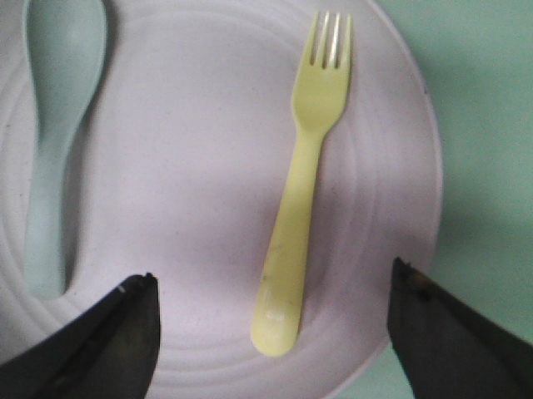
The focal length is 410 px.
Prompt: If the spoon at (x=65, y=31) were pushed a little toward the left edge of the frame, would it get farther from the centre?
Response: yes

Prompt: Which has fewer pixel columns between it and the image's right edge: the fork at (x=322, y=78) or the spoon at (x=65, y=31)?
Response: the fork

